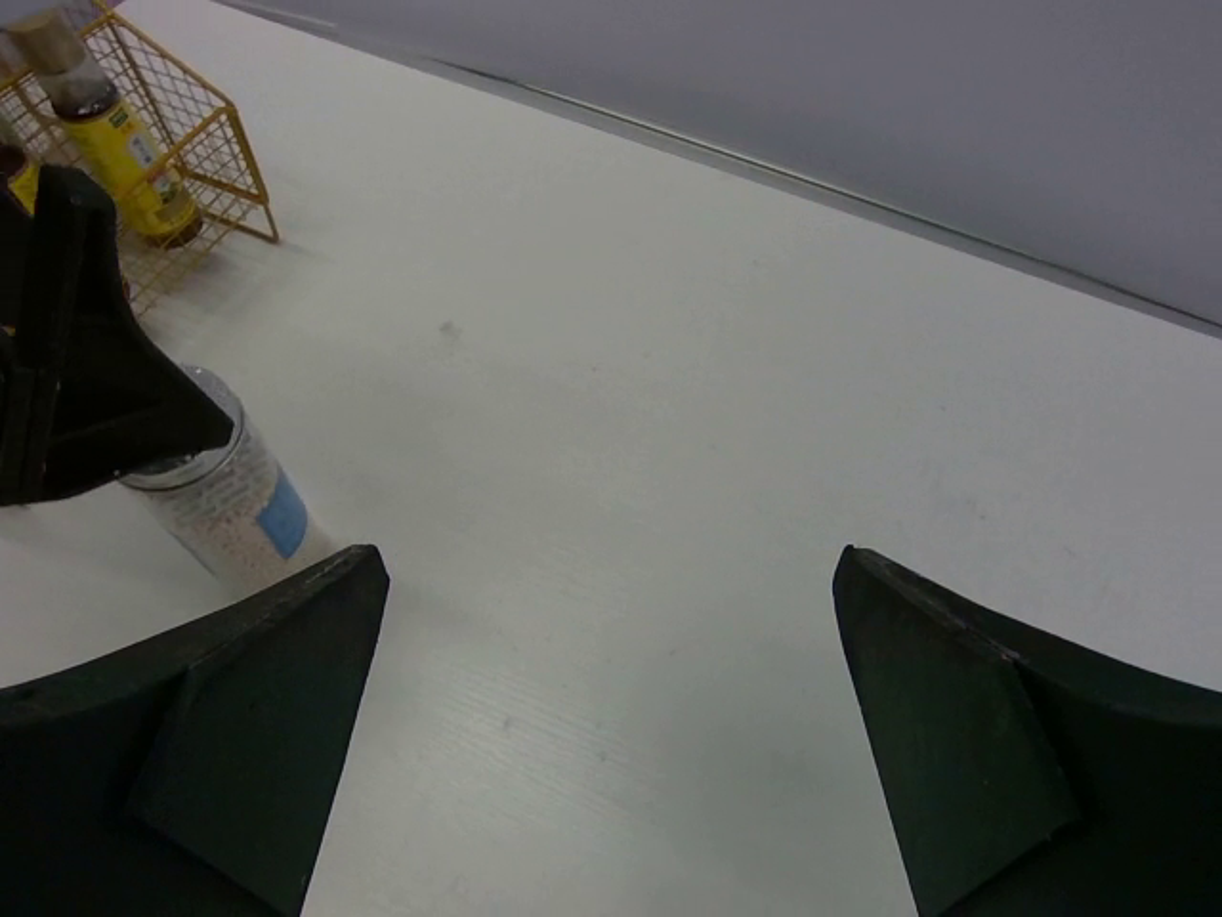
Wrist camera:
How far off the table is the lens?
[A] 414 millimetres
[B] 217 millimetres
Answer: [A]
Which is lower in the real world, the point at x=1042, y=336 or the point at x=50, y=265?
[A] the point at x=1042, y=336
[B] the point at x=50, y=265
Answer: [A]
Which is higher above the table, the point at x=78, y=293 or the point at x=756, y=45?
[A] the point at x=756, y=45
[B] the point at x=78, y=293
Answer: [B]
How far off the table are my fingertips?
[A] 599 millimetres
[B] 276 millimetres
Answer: [B]
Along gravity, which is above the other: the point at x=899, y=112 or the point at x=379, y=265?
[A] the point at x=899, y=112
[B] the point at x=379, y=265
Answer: [A]
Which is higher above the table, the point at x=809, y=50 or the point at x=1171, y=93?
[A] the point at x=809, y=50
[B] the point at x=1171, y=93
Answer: [B]
